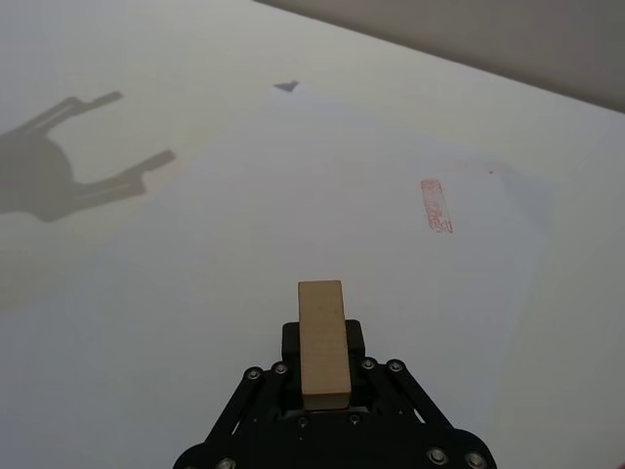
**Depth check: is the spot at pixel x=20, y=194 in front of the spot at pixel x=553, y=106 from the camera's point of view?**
Yep

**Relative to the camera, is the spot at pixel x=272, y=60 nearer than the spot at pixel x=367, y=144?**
Nope

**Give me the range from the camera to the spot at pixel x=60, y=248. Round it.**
~21 cm

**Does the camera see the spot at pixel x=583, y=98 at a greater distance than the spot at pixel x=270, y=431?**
Yep

